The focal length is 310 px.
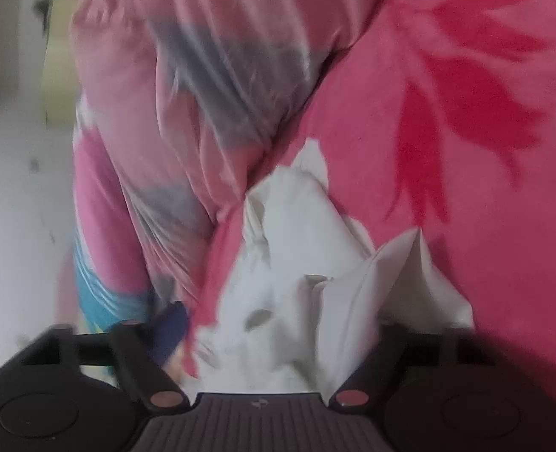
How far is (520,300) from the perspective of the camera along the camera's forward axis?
0.078m

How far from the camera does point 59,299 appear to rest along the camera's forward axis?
1258mm

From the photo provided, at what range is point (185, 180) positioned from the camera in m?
0.458

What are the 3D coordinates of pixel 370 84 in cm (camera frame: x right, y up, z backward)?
(5.9, 8.9, -18.3)

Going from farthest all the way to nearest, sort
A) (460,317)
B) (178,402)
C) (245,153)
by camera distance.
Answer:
(245,153) > (460,317) > (178,402)

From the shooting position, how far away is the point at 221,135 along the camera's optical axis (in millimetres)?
285

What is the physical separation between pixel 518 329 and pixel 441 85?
0.365 feet

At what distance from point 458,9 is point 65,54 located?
2.217 meters

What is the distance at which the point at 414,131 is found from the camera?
0.472ft

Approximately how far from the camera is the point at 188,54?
23.1 centimetres

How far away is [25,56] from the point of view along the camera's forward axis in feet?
5.543

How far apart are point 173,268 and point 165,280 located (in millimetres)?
86

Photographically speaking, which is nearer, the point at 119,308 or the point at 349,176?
the point at 349,176

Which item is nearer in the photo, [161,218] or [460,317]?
[460,317]

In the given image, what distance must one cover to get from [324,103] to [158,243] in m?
0.389

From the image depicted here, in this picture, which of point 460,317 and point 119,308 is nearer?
point 460,317

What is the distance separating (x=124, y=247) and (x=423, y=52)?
602 millimetres

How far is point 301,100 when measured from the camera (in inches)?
10.28

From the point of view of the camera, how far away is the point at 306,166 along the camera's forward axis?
0.250m

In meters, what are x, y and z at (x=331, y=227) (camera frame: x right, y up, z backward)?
(0.033, -0.001, -0.193)

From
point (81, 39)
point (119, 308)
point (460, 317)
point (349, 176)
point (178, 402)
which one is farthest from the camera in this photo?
point (119, 308)

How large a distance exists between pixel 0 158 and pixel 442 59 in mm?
2473

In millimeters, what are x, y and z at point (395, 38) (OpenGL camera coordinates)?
(73, 114, -160)
